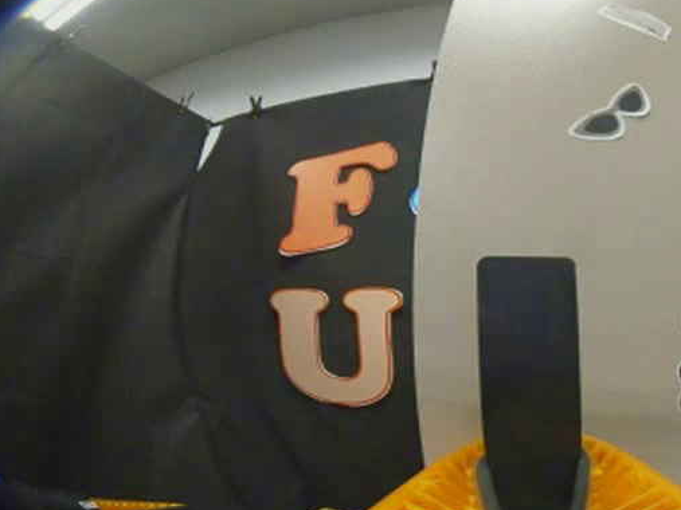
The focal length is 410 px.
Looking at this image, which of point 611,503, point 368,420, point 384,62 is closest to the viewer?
point 611,503

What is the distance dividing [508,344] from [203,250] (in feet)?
3.708

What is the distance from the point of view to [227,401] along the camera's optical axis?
1.011 m

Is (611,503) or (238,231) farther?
(238,231)

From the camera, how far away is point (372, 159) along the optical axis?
0.964 meters

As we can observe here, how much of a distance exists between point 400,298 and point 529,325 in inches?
30.51

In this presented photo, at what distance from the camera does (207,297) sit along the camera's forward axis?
1095 mm

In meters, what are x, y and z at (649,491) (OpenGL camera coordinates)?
(0.069, -0.070, -0.062)

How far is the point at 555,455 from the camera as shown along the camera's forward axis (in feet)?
0.323

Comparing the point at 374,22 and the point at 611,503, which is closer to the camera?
the point at 611,503

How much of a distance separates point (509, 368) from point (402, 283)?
30.85 inches

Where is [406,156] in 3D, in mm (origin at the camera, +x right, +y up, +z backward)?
(143, 266, -947)

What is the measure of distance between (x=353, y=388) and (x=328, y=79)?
3.758 ft

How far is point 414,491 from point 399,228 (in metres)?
0.842

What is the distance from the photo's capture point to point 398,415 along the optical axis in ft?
2.798

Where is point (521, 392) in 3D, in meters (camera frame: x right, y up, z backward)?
(0.053, -0.048, -0.109)

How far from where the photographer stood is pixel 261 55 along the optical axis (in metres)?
1.482

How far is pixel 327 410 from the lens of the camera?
92.1cm

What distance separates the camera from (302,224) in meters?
0.994

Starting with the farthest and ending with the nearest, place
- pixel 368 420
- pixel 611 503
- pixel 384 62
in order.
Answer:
pixel 384 62 → pixel 368 420 → pixel 611 503

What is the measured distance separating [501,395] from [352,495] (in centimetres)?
98.6

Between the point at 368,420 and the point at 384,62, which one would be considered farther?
the point at 384,62

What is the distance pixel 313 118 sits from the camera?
42.68 inches
